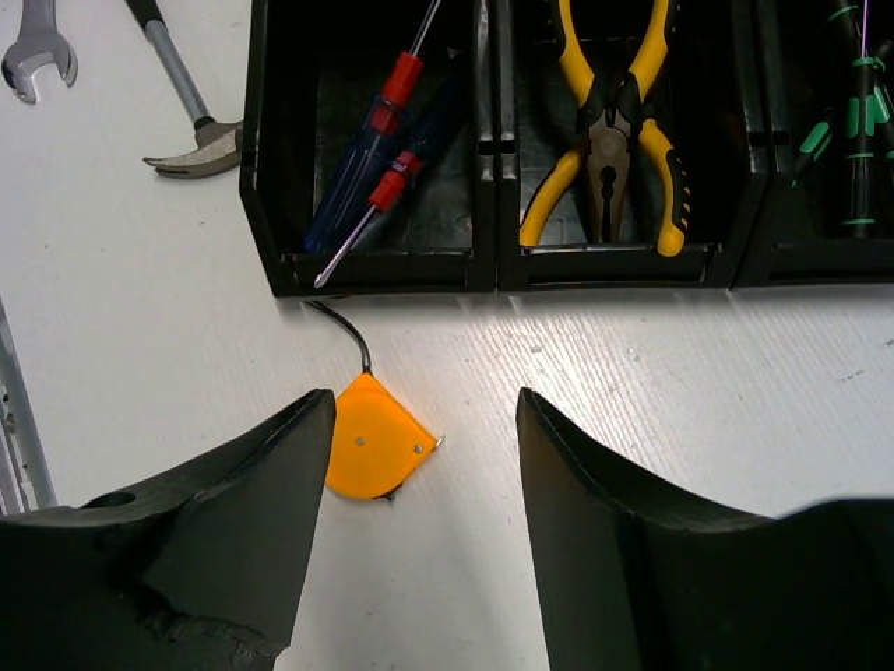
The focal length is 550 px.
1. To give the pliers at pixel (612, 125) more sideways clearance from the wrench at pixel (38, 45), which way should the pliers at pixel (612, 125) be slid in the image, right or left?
right
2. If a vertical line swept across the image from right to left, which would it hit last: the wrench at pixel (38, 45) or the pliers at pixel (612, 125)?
the wrench
